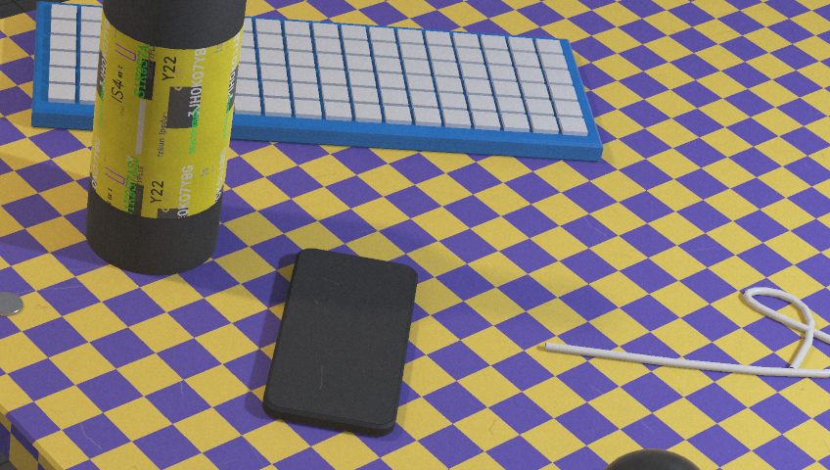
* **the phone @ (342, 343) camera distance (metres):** 1.20
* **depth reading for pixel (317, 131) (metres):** 1.36
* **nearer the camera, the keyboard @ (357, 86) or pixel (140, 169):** pixel (140, 169)
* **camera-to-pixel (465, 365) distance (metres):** 1.21
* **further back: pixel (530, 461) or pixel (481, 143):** pixel (481, 143)
